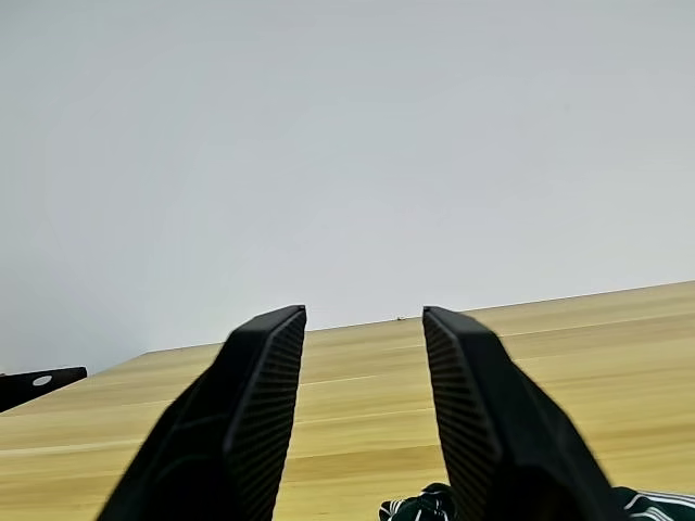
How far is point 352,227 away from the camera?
768 millimetres

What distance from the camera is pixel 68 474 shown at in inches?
13.03

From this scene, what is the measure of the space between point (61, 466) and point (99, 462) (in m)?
0.044

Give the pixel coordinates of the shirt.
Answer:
[418,506]

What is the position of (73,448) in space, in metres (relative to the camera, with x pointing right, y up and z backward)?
(-0.331, -0.197, -0.386)

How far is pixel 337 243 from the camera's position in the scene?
0.778 metres

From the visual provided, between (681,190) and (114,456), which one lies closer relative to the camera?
(114,456)

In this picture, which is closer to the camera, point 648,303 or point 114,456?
point 114,456

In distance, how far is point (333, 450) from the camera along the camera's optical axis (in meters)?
0.316

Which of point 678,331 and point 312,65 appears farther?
point 312,65

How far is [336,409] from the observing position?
39.8cm

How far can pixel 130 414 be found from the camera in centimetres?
46.4

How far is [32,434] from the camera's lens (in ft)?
1.425

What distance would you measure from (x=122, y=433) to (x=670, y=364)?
26.83 inches

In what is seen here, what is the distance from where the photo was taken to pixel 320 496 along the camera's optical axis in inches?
10.24

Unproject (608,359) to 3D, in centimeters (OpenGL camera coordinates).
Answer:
(33.8, -10.2, -43.4)

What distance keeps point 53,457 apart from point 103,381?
28.6cm

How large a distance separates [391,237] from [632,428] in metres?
0.552
